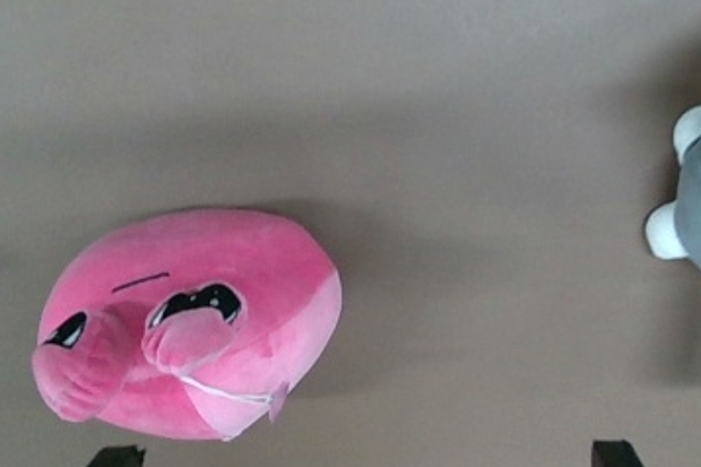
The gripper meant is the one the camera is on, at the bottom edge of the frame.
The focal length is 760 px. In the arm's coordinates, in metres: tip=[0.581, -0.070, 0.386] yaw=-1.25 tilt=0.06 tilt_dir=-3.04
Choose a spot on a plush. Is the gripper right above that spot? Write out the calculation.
Plush: pixel (181, 332)
Where the gripper would land: (405, 170)
Error right in the image ≈ -0.106 m
Error up in the image ≈ -0.048 m
Image right, in the arm's axes = (cos(yaw), sin(yaw)) = (cos(-1.25), sin(-1.25)) = (0.315, -0.949)
Image up, in the arm's axes = (-sin(yaw), cos(yaw)) = (0.949, 0.315)
Move = error right · image right + error up · image up = -0.106 · (0.315, -0.949) + (-0.048) · (0.949, 0.315) = (-0.079, 0.085) m
Target = tip + move = (0.581, -0.070) + (-0.079, 0.085) = (0.502, 0.015) m
Distance to move = √((-0.079)² + 0.085²) = 0.116 m
Lined up (within 0.02 m)? 0.116 ≥ 0.02, so no
